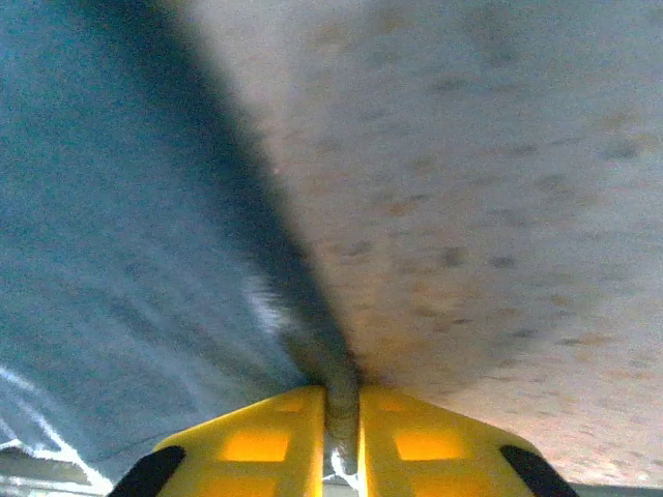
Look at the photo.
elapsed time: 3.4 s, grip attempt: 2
Camera-to-point at (582, 320) range, in cm? Tell me briefly.
Looks like 6.3 centimeters.
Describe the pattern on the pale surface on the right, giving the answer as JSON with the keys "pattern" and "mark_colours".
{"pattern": "speckled", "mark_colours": ["brown", "grey"]}
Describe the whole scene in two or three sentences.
A close-up, slightly blurry view shows two yellow gripper fingers at the bottom, closed on the edge of something dark and bluish. The dark, smooth-looking material fills the left side, with a few bright highlights near the lower left. On the right is a pale, speckled surface with a warm orange tint near the fingers.
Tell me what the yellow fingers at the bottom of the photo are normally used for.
They are normally used for gripping and holding objects.
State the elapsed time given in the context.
The elapsed time is 3.4 s.
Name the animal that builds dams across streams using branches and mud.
The beaver
Would the point located at (124, 259) be more than 10 centimeters from the camera in this shot?
no
